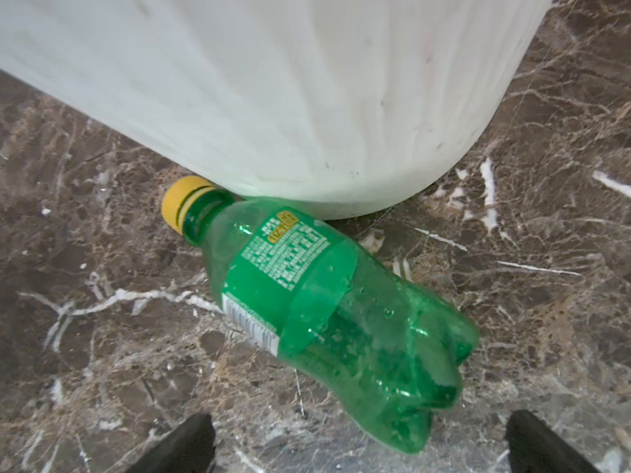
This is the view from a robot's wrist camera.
Sorting by position in the frame with the highest in the image listed first, which of the yellow cap at (178, 200) or the green bottle at (368, 332) comes first? the yellow cap
If the green bottle at (368, 332) were nudged slightly rightward in the image, would it get farther sideways from the yellow cap at (178, 200)? yes
Moving sideways at a steady speed, the yellow cap at (178, 200) would exit the picture quickest by heading which way, left or right? left
After a quarter turn clockwise of the image, which of the yellow cap at (178, 200) or the green bottle at (368, 332) lies closer to the right edge? the yellow cap
